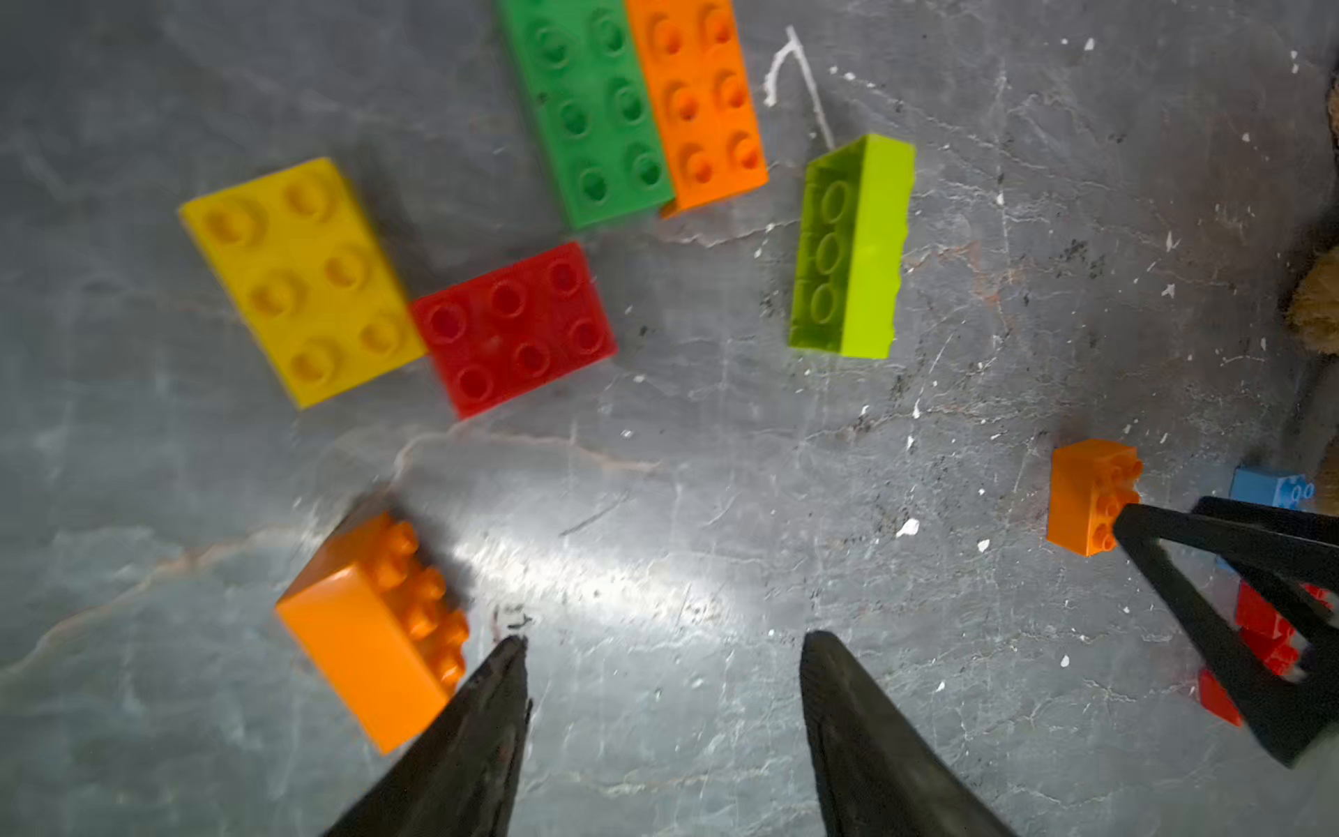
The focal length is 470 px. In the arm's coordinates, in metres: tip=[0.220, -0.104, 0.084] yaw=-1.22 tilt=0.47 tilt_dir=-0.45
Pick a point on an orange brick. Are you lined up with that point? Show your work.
Orange brick: at (360, 608)
Spot straight below the gripper: (595, 521)
Offset right in the image ≈ -0.065 m
Offset up in the image ≈ -0.001 m
Image right, in the arm's axes = (cos(yaw), sin(yaw)) = (cos(-1.22), sin(-1.22)) = (0.344, -0.939)
Image up, in the arm's axes = (-sin(yaw), cos(yaw)) = (0.939, 0.344)
Move = offset right × image right + offset up × image up = -0.065 × (0.344, -0.939) + (-0.001) × (0.939, 0.344) = (-0.023, 0.061) m
Goal = tip + move = (0.220, -0.104) + (-0.023, 0.061) = (0.197, -0.043) m
Length of the move = √((-0.023)² + 0.061²) = 0.065 m
Lined up (within 0.02 m)? 0.065 ≥ 0.02, so no
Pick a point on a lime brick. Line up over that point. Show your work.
Lime brick: at (862, 178)
Spot straight below the gripper: (595, 521)
Offset right in the image ≈ 0.079 m
Offset up in the image ≈ 0.105 m
Image right, in the arm's axes = (cos(yaw), sin(yaw)) = (cos(-1.22), sin(-1.22)) = (0.344, -0.939)
Image up, in the arm's axes = (-sin(yaw), cos(yaw)) = (0.939, 0.344)
Move = offset right × image right + offset up × image up = 0.079 × (0.344, -0.939) + 0.105 × (0.939, 0.344) = (0.126, -0.038) m
Goal = tip + move = (0.220, -0.104) + (0.126, -0.038) = (0.346, -0.142) m
Length of the move = √(0.126² + (-0.038)²) = 0.132 m
Lined up to begin with (within 0.02 m)? 0.132 ≥ 0.02, so no
